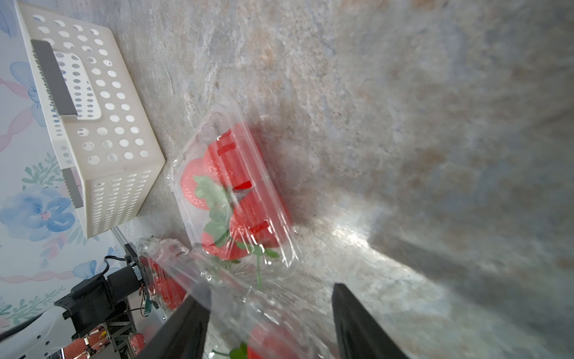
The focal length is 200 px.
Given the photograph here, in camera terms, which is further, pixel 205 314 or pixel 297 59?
pixel 297 59

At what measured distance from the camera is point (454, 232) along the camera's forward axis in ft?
0.276

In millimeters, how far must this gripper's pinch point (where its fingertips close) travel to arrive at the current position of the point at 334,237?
48

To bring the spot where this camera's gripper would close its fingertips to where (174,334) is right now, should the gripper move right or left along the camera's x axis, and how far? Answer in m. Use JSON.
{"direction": "left", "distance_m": 0.032}

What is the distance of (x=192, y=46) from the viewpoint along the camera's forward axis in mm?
168

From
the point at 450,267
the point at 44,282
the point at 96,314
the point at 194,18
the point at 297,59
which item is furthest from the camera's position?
the point at 44,282

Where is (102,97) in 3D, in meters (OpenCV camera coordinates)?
(-0.196, -0.088, 0.230)

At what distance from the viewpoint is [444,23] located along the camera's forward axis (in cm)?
7.2

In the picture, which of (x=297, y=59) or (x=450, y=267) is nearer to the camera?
(x=450, y=267)

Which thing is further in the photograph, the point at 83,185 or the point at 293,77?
the point at 83,185

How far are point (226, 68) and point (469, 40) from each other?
0.134 m

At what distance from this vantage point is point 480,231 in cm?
7.9

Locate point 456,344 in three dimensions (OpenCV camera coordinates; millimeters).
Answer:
(85, 71, 93)

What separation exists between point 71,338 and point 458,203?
61.7 cm

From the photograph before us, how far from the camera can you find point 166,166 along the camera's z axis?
0.851ft

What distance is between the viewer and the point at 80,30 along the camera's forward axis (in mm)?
241

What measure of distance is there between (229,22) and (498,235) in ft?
0.580

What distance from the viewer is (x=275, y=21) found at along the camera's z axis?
11.5cm

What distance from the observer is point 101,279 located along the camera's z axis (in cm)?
44.1

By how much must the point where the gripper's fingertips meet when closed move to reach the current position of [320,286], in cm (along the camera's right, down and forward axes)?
(3.1, 1.8, 4.4)

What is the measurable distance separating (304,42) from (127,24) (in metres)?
0.255

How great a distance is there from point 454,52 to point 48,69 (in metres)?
0.319

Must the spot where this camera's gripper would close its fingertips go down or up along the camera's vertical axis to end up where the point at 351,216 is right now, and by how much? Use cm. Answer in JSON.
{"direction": "up", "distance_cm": 3.1}

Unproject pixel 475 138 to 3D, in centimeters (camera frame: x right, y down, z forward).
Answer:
(7.4, -1.4, 7.4)

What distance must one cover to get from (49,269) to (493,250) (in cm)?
95.4

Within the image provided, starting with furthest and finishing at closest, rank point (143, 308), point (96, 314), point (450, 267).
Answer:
1. point (143, 308)
2. point (96, 314)
3. point (450, 267)

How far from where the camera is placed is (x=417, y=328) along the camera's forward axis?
0.103 meters
